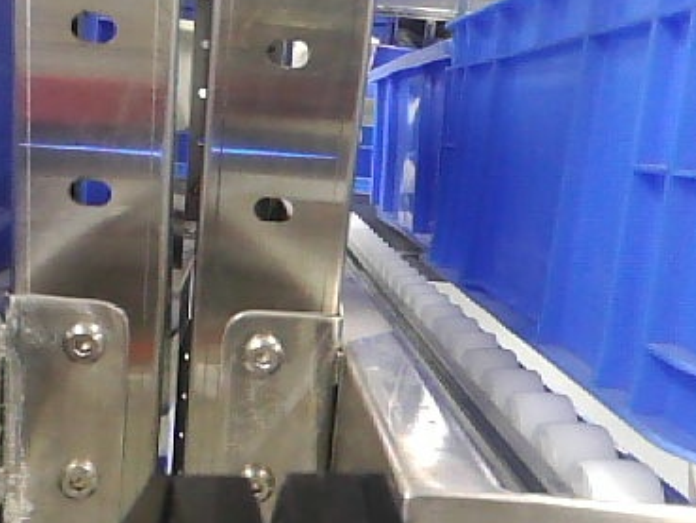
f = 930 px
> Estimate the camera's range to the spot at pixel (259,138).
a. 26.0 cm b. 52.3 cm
a
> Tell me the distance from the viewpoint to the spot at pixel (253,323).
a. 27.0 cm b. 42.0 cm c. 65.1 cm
a
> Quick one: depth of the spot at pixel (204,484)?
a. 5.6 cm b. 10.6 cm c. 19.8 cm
b
